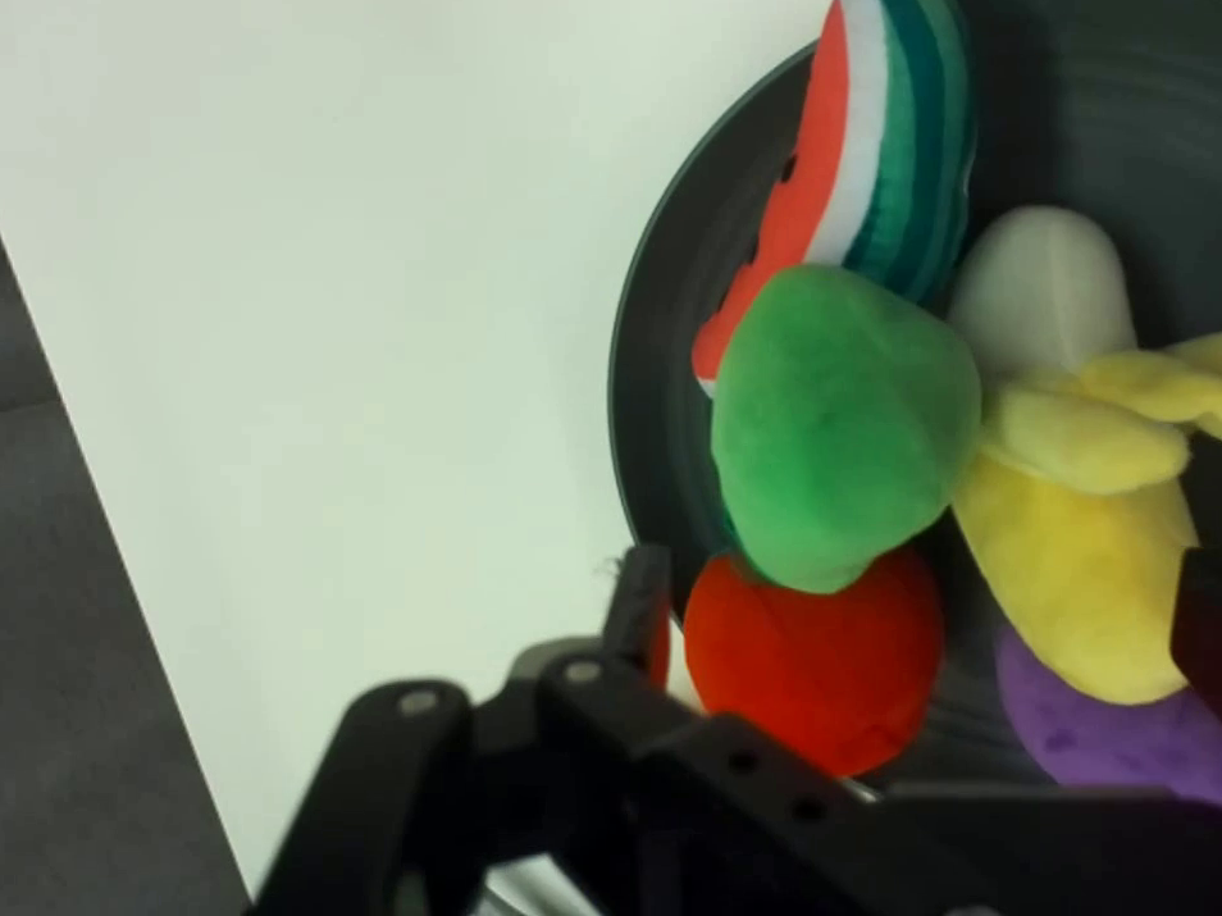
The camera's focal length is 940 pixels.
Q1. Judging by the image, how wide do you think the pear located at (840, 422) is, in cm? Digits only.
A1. 5.7

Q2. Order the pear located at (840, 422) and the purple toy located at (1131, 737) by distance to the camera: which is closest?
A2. pear

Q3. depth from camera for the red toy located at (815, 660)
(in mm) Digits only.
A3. 269

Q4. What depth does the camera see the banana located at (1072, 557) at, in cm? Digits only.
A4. 21.5

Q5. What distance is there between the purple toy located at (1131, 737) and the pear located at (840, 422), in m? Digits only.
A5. 0.122

